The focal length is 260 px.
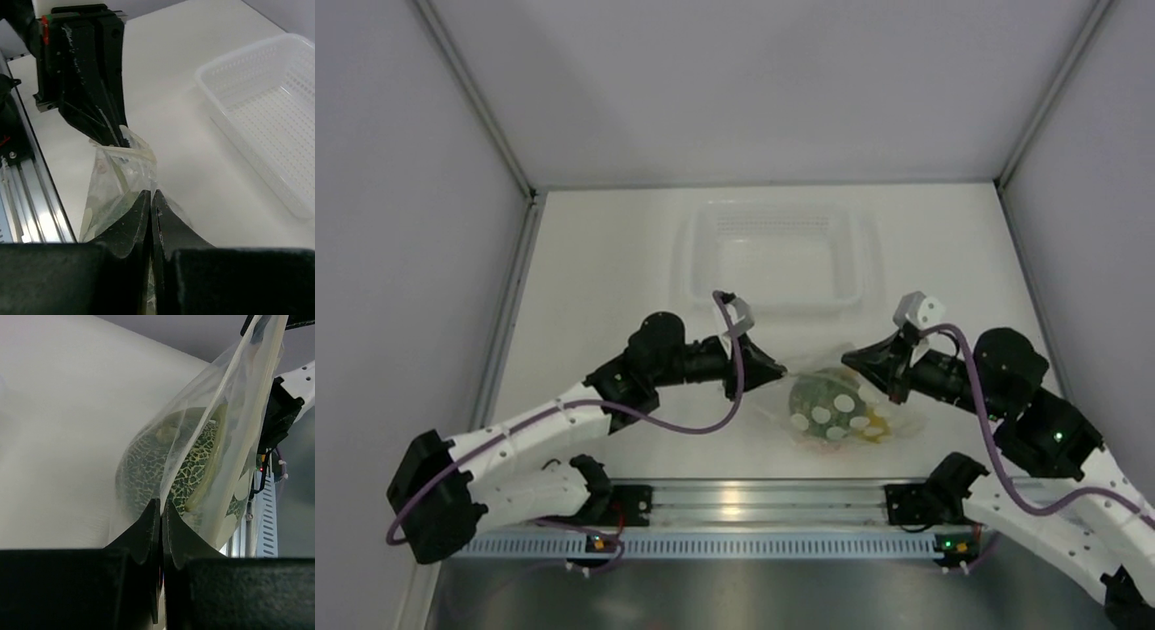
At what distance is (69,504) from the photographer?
0.354 meters

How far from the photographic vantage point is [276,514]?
44.4cm

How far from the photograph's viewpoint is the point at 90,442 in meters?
0.413

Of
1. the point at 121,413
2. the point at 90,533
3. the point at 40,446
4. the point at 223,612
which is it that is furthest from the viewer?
the point at 121,413

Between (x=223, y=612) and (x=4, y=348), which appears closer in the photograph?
(x=223, y=612)

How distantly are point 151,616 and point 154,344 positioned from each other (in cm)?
62.8

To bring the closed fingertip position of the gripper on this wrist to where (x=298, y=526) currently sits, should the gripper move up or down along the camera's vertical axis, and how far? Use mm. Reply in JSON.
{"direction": "down", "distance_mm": 75}

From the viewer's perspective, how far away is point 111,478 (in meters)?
0.393

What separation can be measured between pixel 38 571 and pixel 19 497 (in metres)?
0.351

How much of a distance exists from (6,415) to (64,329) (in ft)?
0.847

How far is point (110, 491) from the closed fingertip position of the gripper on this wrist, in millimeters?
242

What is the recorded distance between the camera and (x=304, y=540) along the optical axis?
431 millimetres

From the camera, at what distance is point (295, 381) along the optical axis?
14.76 inches

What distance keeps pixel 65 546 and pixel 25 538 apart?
0.050 meters

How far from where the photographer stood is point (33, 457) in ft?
1.226

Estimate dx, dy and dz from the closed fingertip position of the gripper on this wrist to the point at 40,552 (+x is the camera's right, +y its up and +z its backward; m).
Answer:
(-0.018, 0.009, 0.114)

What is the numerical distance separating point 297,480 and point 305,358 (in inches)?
13.02

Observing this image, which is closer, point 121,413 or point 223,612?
point 223,612

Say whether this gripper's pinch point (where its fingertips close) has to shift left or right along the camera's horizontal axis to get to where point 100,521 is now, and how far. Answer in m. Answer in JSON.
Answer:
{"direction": "left", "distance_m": 0.081}

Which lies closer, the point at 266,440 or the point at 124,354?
the point at 266,440

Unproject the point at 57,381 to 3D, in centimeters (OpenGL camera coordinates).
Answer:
(-18.0, 16.3, -46.0)

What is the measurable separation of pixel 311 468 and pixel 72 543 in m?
0.486

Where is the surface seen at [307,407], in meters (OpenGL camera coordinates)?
(0.222, 0.097, -0.374)

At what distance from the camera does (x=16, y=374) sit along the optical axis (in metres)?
0.442

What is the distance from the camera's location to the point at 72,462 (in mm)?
387

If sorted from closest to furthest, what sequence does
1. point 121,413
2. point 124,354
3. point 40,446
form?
point 40,446 < point 121,413 < point 124,354

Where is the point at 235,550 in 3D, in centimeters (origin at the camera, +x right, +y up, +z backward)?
(11.9, -11.9, -38.9)
